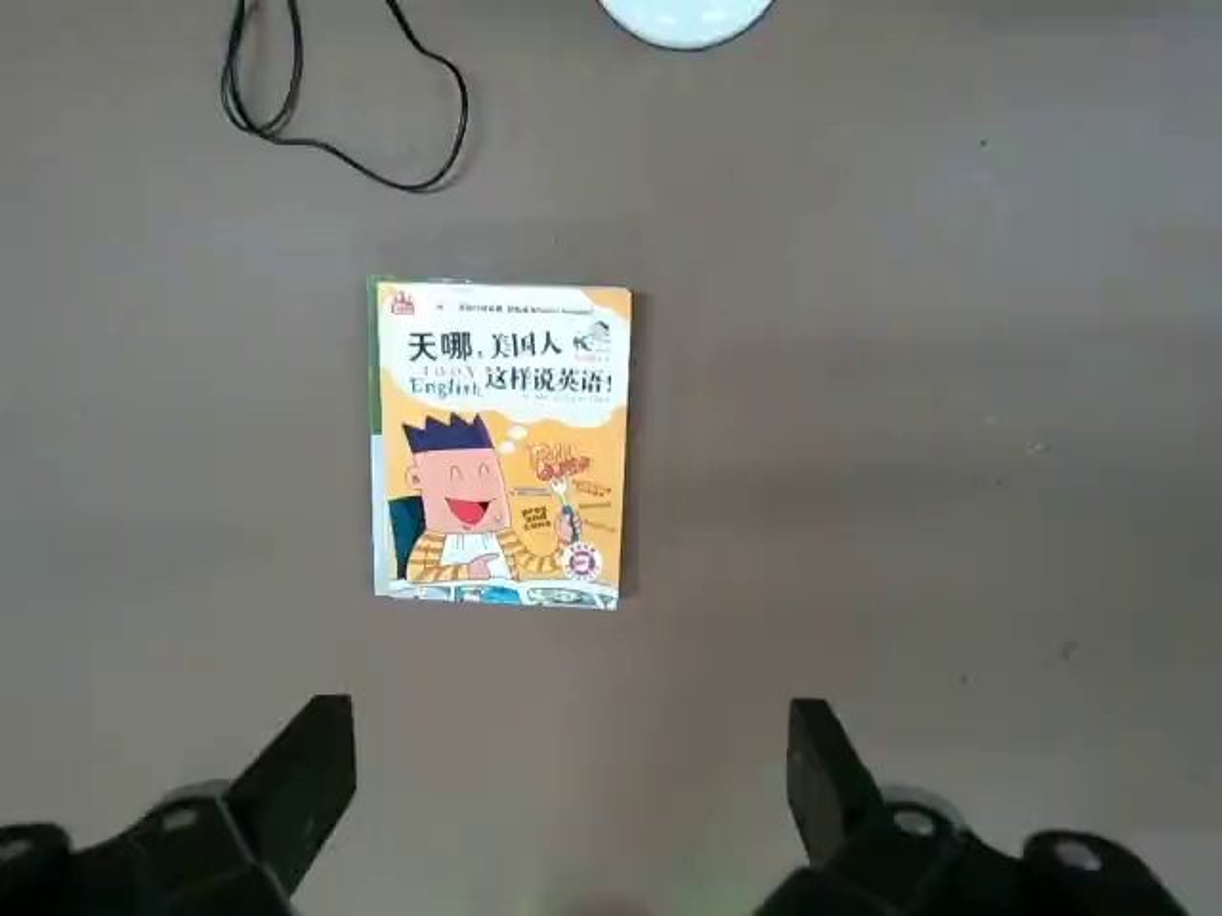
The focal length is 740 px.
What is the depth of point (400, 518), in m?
0.55
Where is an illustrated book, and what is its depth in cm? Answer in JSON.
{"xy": [503, 458], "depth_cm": 53.6}
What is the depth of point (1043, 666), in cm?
60.2
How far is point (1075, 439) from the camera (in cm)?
55.7
